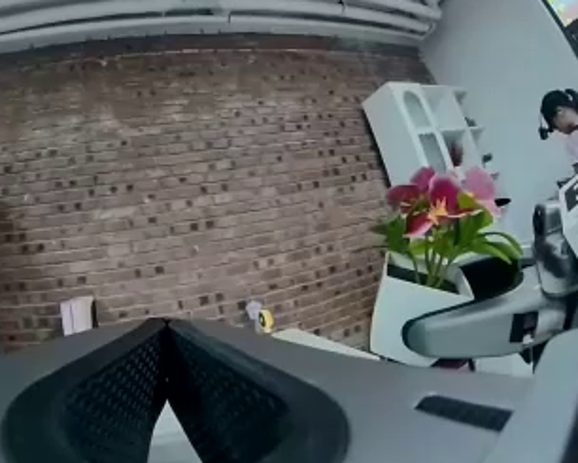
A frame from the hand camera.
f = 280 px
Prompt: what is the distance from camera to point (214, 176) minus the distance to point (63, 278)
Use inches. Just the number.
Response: 16.3

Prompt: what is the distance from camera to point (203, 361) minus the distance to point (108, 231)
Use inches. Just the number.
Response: -41.6

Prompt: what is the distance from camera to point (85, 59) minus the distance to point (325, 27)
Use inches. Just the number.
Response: -30.8

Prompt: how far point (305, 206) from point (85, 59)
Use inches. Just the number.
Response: 62.2

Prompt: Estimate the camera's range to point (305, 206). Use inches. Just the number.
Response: 65.5

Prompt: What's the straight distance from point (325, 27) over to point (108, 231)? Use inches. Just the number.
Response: 83.6

